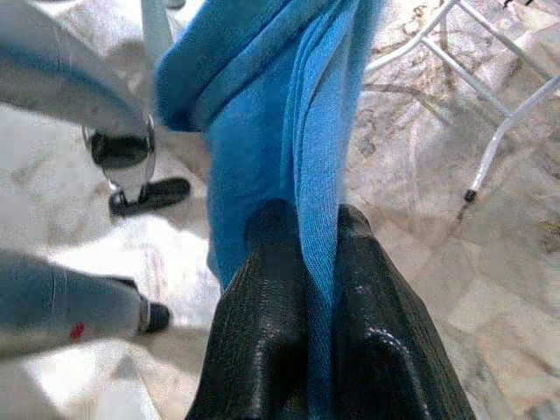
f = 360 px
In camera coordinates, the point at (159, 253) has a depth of 804 mm.
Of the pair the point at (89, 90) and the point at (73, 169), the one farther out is the point at (73, 169).
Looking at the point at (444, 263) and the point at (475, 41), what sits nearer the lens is the point at (444, 263).
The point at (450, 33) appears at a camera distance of 1144 mm.
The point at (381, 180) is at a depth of 947 mm.
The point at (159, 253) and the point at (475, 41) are 1161 mm apart.
